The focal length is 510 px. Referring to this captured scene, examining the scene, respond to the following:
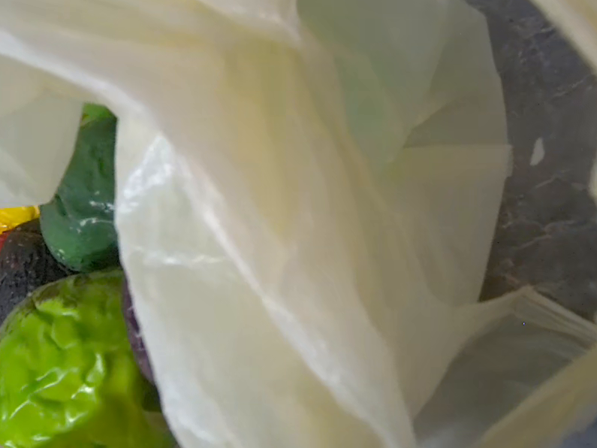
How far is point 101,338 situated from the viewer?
0.533 ft

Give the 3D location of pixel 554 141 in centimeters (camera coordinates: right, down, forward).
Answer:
(6.8, -2.0, 12.5)

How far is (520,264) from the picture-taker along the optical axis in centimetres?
13.1

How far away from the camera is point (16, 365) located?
0.171 metres

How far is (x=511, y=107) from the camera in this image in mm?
133

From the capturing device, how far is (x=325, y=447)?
0.080 m

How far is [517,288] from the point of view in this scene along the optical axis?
13.1 cm

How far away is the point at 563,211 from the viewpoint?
0.123 meters

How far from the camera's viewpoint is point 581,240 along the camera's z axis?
12.0 cm

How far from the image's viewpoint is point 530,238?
129mm
